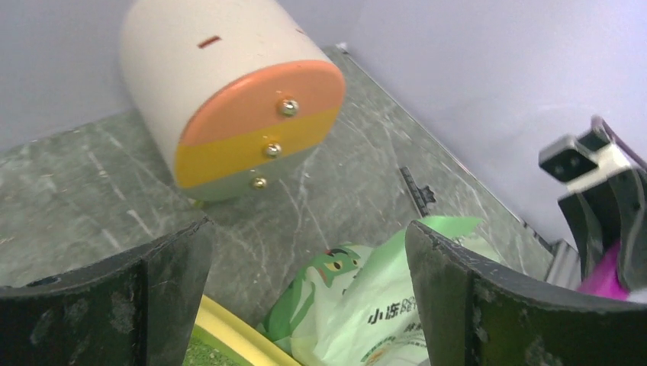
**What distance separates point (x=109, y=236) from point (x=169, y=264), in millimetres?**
390 mm

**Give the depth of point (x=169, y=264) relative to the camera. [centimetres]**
10.5 cm

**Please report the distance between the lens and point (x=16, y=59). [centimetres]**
36.5 cm

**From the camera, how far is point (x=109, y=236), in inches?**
16.5 in

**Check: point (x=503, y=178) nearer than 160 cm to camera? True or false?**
true

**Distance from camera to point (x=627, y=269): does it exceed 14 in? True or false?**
false

